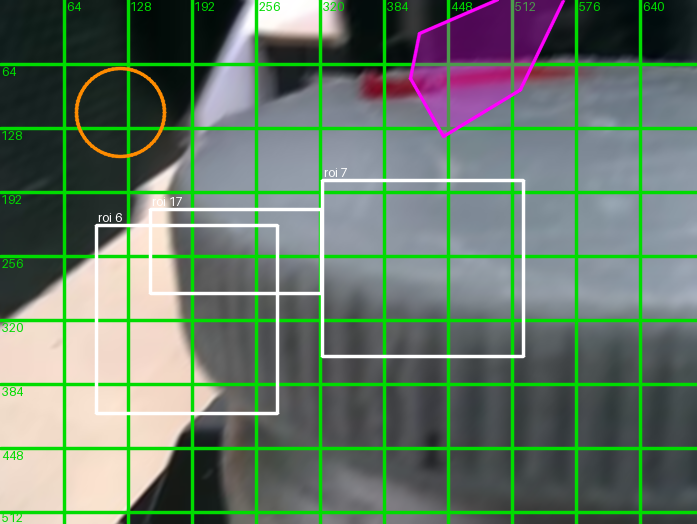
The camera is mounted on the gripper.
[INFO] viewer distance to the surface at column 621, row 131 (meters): 0.062
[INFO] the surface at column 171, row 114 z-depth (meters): 0.099
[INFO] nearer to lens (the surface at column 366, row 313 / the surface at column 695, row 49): surface at column 366, row 313
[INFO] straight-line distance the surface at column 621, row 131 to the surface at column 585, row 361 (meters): 0.019
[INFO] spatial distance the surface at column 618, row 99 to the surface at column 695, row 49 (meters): 0.041
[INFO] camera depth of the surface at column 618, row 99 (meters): 0.067
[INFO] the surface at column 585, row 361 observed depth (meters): 0.050
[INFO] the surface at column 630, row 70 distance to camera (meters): 0.074
